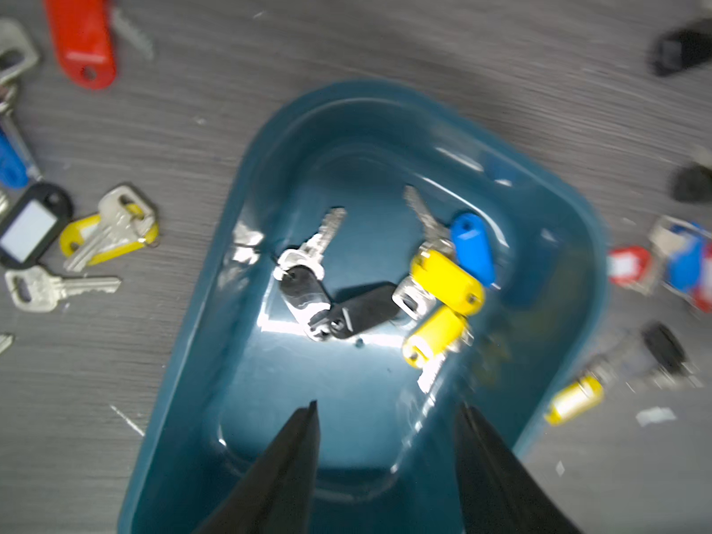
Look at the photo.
<question>Assuming x increases rightward, does the yellow tag at 77,230 have a larger x-coordinate than the image's centre pixel?</question>
<answer>no</answer>
<question>Shifting the gripper to the camera's left: is that moving closer to the red-tagged key at 77,17?</question>
<answer>yes</answer>
<question>In the camera's image, would moving the blue tag at 469,236 straight to the left head it toward the red-tagged key at 77,17?</question>
<answer>yes</answer>
<question>Turning the picture a quarter turn counterclockwise, is the yellow tag at 77,230 then below or above the blue tag at 469,236?</question>
<answer>below</answer>
